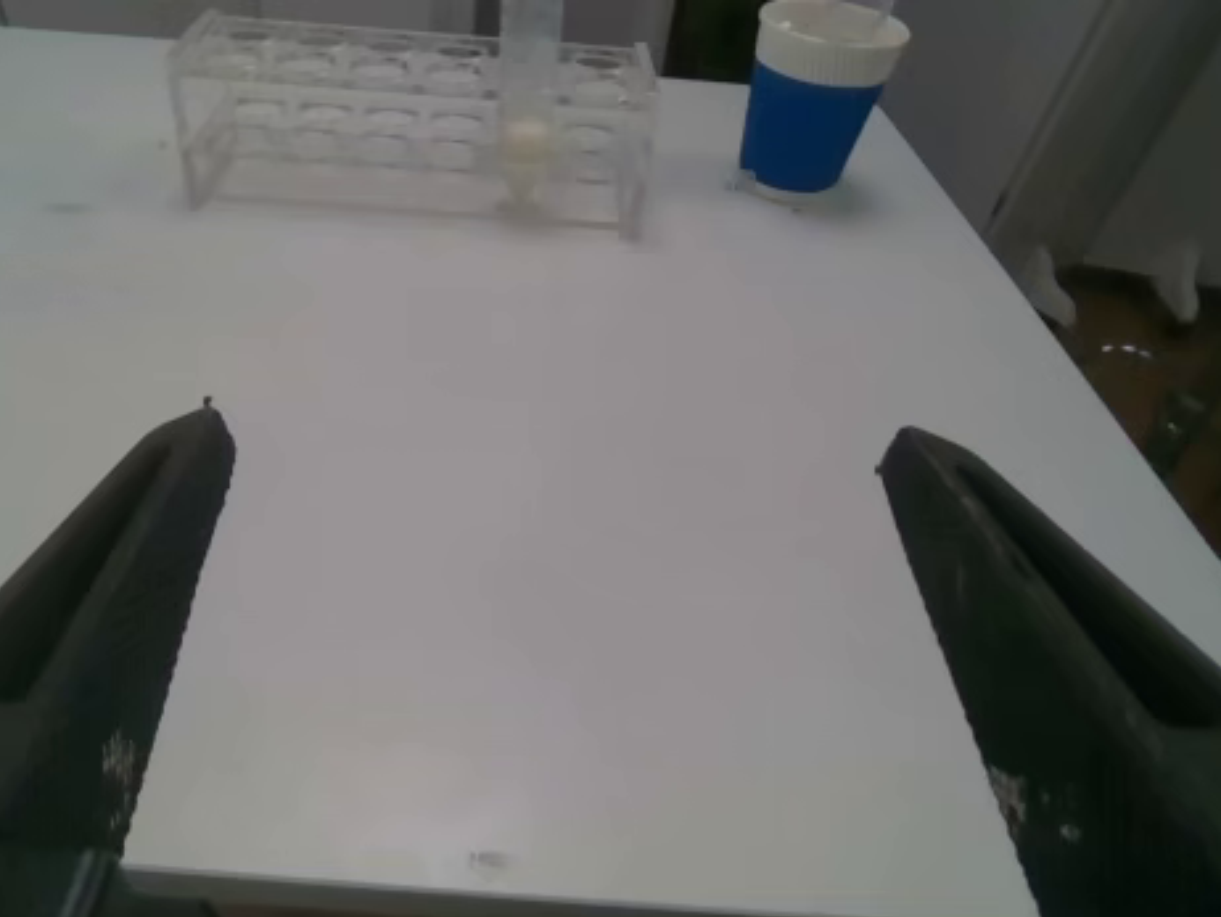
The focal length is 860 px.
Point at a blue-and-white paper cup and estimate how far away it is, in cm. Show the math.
Pixel: (828, 54)
Endpoints: (752, 92), (870, 110)
Apparent span = sqrt((870 - 752)^2 + (110 - 92)^2) = 119 px
Physical span: about 6.2 cm
Distance from the camera = focal length * physical span / apparent span = 860 * 6.2 / 119 = 44.8 cm
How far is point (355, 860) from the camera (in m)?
0.217
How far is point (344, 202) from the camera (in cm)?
45.5
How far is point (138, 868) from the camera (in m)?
0.214
